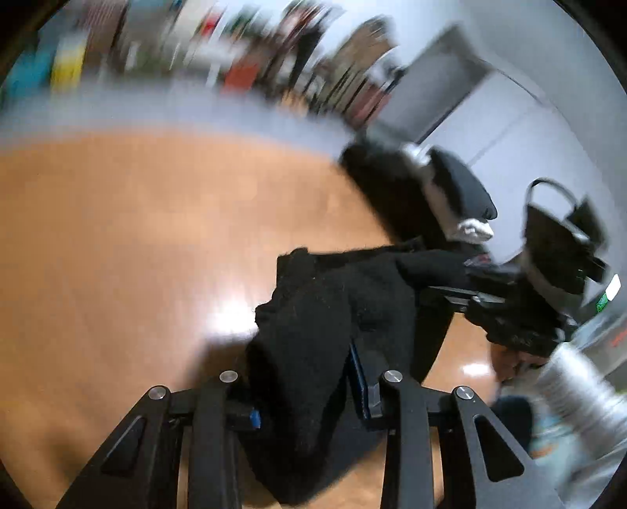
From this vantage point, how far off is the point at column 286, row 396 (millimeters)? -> 87
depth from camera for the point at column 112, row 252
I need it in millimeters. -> 177
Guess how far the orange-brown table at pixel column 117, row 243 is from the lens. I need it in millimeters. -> 184
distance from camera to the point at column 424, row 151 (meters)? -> 0.445
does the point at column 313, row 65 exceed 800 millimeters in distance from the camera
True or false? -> True
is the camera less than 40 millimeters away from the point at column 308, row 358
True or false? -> False
